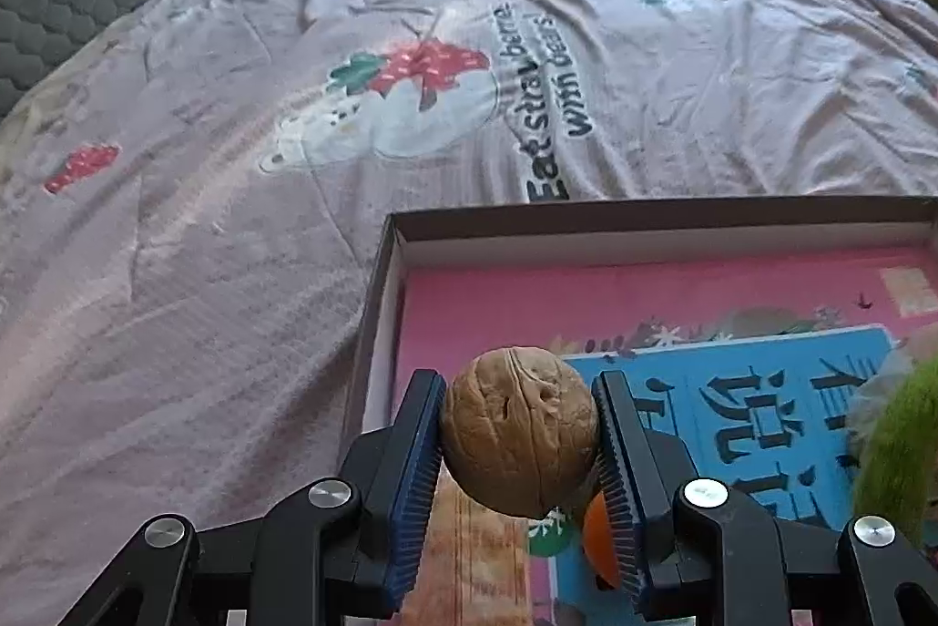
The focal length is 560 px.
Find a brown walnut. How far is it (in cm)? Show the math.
Position in the image: (517, 430)
Edge pixels: (442, 433), (599, 433)
Apparent size = 599 - 442 = 157 px
Real size ≈ 3.0 cm
Depth = focal length * real size / apparent size = 560 * 3.0 / 157 = 10.7 cm
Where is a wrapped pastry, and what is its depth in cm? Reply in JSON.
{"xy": [474, 620], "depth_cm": 13.1}
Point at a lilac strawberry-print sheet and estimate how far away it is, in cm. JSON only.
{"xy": [443, 55], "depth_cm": 40.8}
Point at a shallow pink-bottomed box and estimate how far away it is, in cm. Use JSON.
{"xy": [661, 225], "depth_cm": 25.7}
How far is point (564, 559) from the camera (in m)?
0.168
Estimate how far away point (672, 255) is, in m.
0.261
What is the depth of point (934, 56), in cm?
44.1
